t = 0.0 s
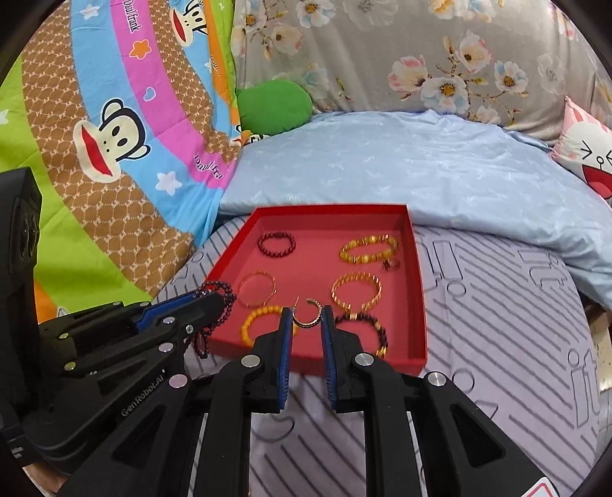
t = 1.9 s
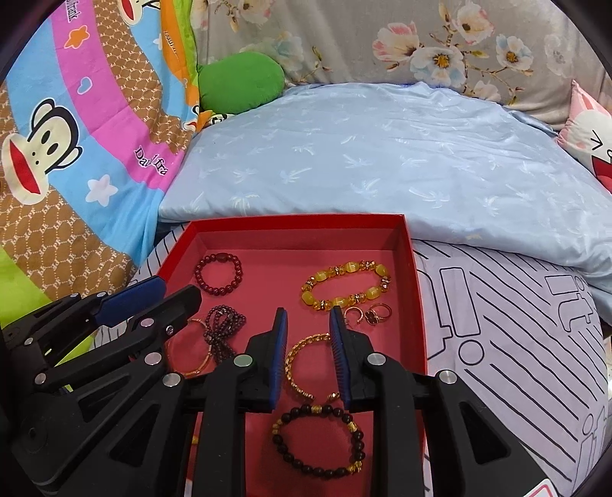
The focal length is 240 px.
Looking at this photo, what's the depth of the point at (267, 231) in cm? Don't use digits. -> twenty-five centimetres
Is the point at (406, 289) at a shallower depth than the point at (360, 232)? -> yes
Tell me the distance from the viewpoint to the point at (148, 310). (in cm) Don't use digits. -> ten centimetres
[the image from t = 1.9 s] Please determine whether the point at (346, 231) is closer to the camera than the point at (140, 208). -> yes
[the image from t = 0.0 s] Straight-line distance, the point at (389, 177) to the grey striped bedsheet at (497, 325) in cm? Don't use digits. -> thirty-three centimetres
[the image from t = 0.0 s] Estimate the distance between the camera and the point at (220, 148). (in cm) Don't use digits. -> fifty-nine centimetres
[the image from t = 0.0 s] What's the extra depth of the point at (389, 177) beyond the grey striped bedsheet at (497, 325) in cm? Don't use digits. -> twenty-three centimetres
